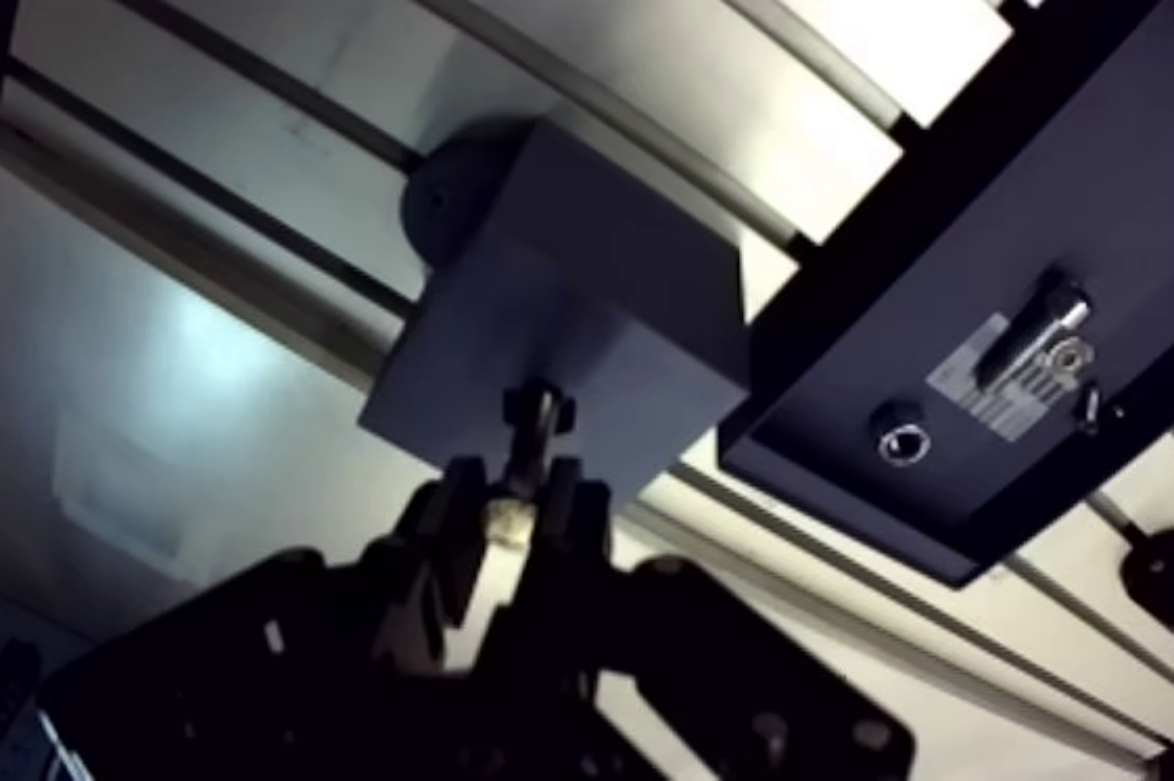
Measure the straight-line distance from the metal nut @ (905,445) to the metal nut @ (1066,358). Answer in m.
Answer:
0.066 metres.
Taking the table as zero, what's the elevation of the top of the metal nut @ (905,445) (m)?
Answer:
0.019 metres.
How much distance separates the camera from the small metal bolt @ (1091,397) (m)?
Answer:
0.259 metres.
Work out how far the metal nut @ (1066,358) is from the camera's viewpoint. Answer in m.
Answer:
0.253 metres.
